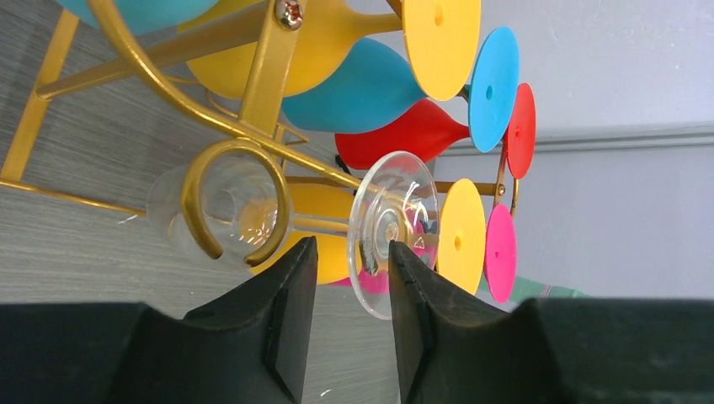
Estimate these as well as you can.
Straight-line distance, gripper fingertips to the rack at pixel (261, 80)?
74 millimeters

